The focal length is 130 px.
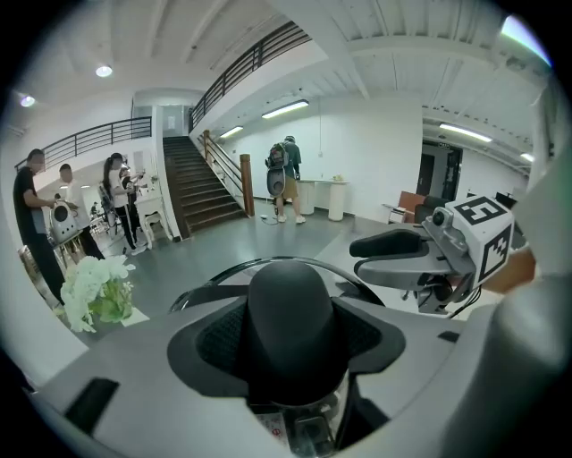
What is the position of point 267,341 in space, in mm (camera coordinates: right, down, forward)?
(-14, 72, 74)

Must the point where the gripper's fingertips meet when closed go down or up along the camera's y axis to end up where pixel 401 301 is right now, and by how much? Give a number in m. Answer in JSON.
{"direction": "down", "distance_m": 0.726}

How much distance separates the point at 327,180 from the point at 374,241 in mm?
2606

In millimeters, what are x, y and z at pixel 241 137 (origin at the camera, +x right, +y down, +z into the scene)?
(-1576, -3194, 3901)

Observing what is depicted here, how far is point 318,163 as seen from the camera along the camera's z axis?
2.74 metres

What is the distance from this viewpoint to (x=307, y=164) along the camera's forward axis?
2894mm

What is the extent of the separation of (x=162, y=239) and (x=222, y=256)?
1.46 meters

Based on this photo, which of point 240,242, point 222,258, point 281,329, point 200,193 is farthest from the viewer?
point 200,193

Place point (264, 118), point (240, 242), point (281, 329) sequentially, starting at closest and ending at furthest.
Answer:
point (281, 329) → point (240, 242) → point (264, 118)

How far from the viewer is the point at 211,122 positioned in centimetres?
271.5

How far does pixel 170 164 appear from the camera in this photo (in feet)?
4.78

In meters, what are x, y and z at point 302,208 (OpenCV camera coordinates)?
(0.302, -0.484, 2.843)

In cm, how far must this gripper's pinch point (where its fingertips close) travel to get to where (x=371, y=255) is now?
12.0

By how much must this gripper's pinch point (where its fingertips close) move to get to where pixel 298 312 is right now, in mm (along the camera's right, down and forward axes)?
(0, 5, -21)

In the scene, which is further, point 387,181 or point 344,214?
point 344,214

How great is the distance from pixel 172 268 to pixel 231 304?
1870 millimetres

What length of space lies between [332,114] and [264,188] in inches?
103.98

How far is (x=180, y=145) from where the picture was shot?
3.46 m

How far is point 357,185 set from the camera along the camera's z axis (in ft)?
7.86

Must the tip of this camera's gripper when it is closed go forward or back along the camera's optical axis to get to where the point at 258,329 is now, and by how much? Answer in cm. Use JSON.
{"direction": "back", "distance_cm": 2.9}

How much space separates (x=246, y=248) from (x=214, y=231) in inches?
33.51

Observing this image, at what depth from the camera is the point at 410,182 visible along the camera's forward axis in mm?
1796

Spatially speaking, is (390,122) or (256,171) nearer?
(390,122)

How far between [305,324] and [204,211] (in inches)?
111.54

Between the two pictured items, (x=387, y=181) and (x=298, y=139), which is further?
(x=298, y=139)

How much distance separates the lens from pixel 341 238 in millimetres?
2277

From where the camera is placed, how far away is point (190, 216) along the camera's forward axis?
218.4 centimetres
